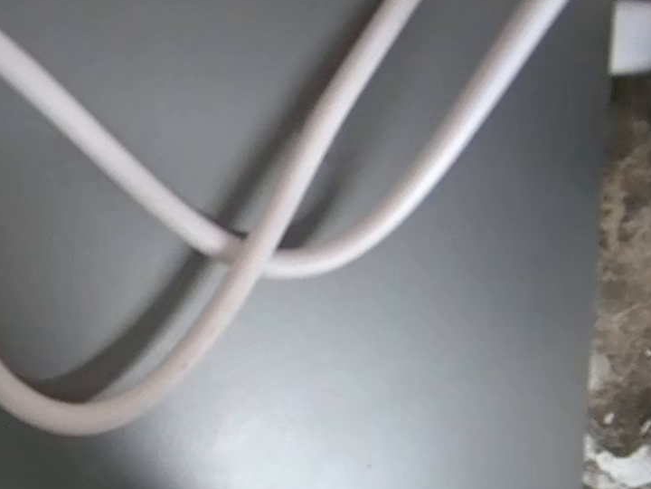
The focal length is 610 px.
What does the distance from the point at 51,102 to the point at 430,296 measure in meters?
0.070

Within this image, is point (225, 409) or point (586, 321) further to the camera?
point (586, 321)

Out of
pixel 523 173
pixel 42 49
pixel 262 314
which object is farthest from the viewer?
pixel 523 173

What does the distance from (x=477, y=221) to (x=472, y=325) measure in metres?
0.017

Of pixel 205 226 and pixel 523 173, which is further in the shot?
pixel 523 173

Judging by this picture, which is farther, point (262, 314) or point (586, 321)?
point (586, 321)

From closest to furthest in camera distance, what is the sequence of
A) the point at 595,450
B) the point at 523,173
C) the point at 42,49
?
1. the point at 42,49
2. the point at 523,173
3. the point at 595,450

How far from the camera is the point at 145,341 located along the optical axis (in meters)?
0.087

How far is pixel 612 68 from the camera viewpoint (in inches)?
5.29

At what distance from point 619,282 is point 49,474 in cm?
12.8

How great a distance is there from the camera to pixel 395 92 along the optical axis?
0.346ft

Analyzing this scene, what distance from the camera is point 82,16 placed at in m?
0.079

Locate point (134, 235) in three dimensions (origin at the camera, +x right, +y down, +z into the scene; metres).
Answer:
(-0.027, -0.001, 0.085)

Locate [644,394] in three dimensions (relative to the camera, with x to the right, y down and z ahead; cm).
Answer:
(6.9, 3.4, 16.7)

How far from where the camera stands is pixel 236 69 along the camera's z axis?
0.298ft

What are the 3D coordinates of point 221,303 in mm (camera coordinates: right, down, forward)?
(-15, 8, 85)

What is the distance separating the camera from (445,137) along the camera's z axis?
3.69 inches

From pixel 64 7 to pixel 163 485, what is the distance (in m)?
0.067

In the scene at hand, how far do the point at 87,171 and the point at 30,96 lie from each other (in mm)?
12

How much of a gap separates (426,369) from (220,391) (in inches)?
1.53

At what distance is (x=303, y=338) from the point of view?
10.2 centimetres

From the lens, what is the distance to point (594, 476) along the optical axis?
162 millimetres

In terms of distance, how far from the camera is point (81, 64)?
79mm
